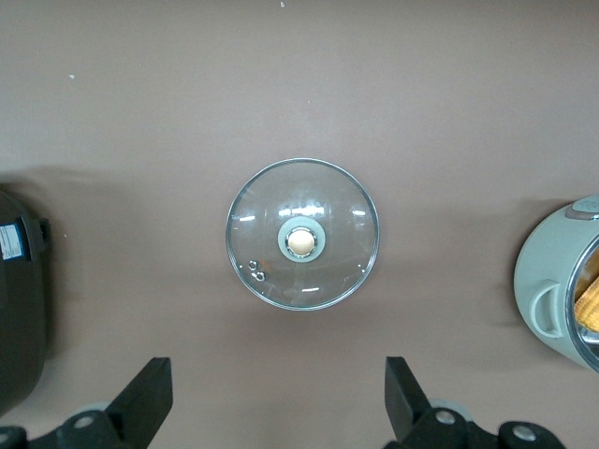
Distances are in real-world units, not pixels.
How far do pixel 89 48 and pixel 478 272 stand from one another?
2.263 feet

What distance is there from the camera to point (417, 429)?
102mm

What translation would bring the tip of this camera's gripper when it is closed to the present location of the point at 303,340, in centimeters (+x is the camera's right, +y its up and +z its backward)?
(1.2, -11.8, -42.3)

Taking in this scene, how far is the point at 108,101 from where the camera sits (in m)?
0.547

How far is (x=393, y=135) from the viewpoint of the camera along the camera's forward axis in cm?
54.9

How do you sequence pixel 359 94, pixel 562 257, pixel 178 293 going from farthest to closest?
pixel 178 293 > pixel 359 94 > pixel 562 257

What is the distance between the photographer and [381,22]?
1.742 feet

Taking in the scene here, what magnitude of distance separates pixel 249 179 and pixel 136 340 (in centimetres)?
32.4

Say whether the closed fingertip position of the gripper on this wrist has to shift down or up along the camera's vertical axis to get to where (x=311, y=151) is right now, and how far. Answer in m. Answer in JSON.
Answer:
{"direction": "up", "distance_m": 0.180}

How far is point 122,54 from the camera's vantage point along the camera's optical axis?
53.9 centimetres

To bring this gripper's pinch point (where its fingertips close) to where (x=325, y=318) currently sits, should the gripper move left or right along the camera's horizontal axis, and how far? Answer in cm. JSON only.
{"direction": "right", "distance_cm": 4.7}

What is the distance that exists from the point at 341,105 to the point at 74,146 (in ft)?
1.360

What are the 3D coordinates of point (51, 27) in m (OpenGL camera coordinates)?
(-0.374, 0.299, -0.536)

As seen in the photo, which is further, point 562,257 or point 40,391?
point 40,391

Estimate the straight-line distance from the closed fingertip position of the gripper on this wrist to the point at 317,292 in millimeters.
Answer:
417

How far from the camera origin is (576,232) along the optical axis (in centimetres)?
46.8

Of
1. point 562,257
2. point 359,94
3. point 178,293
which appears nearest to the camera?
point 562,257

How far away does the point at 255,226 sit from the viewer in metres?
0.567

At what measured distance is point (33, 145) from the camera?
556mm

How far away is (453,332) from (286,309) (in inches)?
10.70

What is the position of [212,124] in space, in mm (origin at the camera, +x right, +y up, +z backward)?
(-136, 158, -550)

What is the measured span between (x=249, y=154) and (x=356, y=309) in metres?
0.295

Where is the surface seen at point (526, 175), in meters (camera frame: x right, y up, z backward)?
(0.345, 0.082, -0.554)

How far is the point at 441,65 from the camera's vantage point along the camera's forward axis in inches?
21.15

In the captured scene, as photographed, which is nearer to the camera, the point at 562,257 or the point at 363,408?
the point at 562,257

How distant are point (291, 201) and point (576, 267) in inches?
15.12

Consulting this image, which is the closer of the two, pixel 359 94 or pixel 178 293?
pixel 359 94
